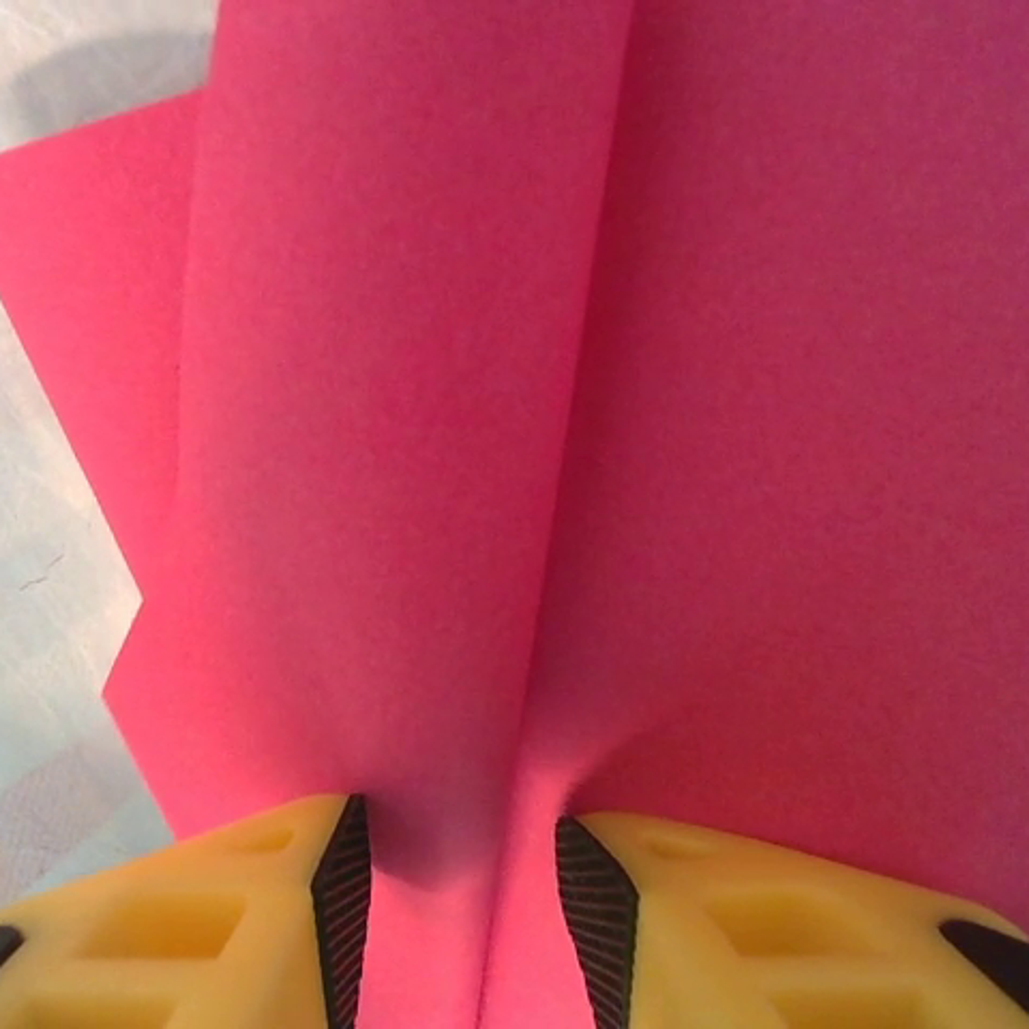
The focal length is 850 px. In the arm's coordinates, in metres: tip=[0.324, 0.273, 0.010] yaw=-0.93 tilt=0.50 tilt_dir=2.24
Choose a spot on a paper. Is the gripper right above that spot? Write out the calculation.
Paper: pixel (618, 386)
Going straight down, the gripper lands at: (477, 835)
Offset right in the picture ≈ 0.012 m
Offset up in the picture ≈ 0.053 m
Picture right, in the arm's axes = (cos(yaw), sin(yaw)) = (cos(-0.93), sin(-0.93)) = (0.598, -0.802)
Picture up, in the arm's axes = (-sin(yaw), cos(yaw)) = (0.802, 0.598)
Move = offset right * picture right + offset up * picture up = 0.012 * (0.598, -0.802) + 0.053 * (0.802, 0.598) = (0.050, 0.022) m
Target = tip + move = (0.324, 0.273) + (0.050, 0.022) = (0.374, 0.295) m
Length of the move = sqrt(0.050^2 + 0.022^2) = 0.055 m
Lined up (within 0.02 m)? 0.055 >= 0.02, so no
